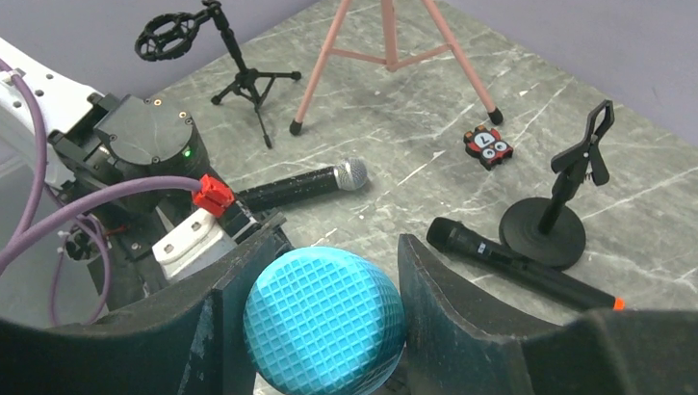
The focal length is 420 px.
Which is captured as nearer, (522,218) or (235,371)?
(235,371)

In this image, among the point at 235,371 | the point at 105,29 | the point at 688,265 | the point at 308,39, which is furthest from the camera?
the point at 308,39

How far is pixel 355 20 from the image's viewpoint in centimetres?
88.6

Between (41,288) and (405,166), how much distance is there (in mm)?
600

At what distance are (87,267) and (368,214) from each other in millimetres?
448

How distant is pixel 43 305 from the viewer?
63.2 cm

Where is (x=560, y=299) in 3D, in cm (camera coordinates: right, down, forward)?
(25.8, 12.4, 50.8)

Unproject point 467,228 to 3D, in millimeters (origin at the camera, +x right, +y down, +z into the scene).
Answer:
(156, 41, 549)

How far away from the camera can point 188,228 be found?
0.813ft

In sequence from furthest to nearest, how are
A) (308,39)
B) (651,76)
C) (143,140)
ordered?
(308,39) > (651,76) > (143,140)

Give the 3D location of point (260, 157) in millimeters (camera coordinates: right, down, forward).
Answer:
(-154, -70, 725)

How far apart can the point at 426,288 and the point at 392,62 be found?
0.683m

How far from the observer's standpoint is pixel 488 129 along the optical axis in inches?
25.91

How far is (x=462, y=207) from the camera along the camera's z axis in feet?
2.014

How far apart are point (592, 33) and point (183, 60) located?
30.53 inches

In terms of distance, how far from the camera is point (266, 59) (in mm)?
862

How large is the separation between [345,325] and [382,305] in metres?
0.010

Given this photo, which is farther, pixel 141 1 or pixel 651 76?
pixel 141 1

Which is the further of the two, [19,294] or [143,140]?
[19,294]

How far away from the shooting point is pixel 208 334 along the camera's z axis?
0.082 meters

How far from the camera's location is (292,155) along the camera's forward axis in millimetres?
716

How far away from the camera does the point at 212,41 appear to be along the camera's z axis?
2.922 ft

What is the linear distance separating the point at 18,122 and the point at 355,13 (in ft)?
2.341
